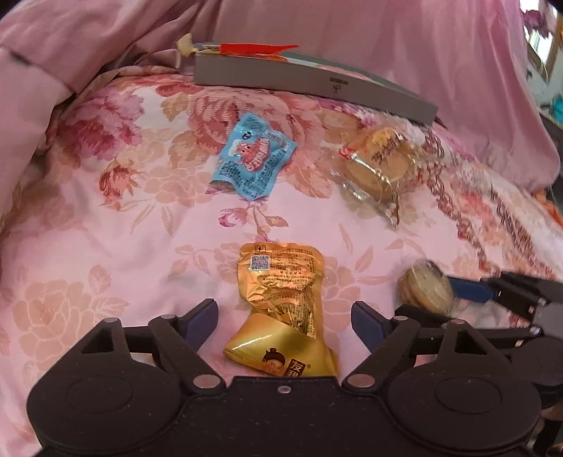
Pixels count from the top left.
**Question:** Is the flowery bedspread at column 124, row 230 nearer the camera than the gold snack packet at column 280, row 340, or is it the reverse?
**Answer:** the gold snack packet

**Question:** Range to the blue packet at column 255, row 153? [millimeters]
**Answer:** 237 mm

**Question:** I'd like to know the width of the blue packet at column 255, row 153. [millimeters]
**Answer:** 58 mm

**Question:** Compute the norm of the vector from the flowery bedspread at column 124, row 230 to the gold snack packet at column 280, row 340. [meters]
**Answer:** 0.136 m

